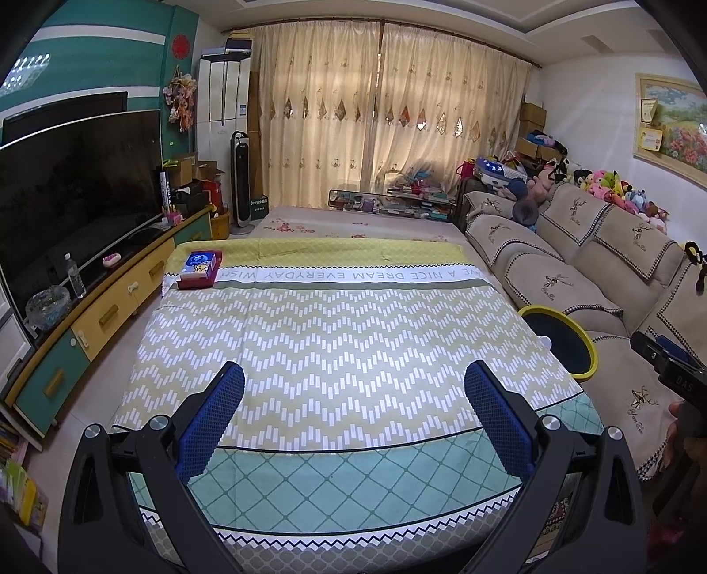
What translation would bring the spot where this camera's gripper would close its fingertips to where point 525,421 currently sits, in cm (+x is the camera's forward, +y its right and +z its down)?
(-6.5, 5.5, 0.6)

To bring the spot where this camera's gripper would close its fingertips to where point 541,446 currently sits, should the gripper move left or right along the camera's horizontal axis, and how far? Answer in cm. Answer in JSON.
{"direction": "right", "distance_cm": 5.6}

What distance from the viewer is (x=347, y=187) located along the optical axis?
2965 millimetres

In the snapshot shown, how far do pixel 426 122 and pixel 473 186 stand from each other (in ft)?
3.022

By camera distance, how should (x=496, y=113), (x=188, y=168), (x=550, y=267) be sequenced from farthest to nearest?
(x=496, y=113) → (x=188, y=168) → (x=550, y=267)

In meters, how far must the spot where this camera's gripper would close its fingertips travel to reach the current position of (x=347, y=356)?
0.204

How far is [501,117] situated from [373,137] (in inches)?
59.93

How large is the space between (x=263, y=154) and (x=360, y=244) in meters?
2.750

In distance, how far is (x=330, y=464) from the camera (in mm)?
211

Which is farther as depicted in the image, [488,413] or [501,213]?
[501,213]

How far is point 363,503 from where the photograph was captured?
18.1 cm

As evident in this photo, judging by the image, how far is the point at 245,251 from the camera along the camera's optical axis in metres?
0.509

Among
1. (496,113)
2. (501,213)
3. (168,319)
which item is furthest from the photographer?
(496,113)

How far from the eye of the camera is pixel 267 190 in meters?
2.901

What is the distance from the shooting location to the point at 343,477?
201 millimetres

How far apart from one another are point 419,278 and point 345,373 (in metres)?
0.261

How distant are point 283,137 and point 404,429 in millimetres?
3073

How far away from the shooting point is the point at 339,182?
9.596ft

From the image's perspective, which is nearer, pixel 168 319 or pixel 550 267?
pixel 168 319

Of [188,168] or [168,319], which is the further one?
[188,168]

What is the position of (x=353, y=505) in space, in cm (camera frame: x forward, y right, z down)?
(17.9, 0.1, 18.2)

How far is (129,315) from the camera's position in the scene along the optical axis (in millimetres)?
1239

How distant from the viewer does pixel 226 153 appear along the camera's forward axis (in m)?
2.220

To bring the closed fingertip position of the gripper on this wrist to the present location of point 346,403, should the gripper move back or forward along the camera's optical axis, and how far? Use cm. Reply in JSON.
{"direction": "forward", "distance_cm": 14.2}

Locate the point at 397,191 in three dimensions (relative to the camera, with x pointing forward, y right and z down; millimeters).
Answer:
(2759, 496, -1060)

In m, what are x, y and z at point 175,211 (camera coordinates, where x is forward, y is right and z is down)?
(1.722, -1.357, -0.611)

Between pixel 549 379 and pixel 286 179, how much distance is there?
3070mm
